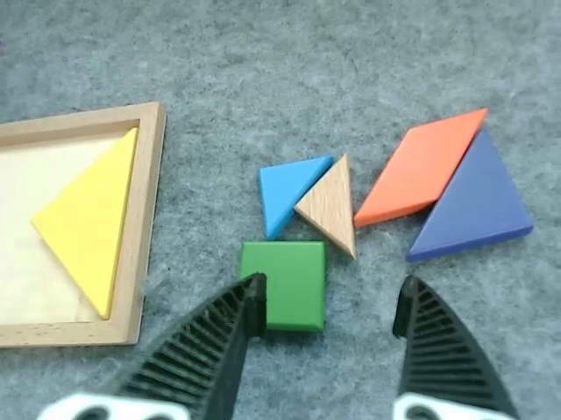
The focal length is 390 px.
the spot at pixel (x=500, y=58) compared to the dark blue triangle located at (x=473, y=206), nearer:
dark blue triangle located at (x=473, y=206)
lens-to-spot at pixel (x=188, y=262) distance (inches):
6.9
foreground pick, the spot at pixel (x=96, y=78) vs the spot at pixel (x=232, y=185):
spot at pixel (x=232, y=185)
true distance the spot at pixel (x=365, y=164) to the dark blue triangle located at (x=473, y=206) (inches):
1.9
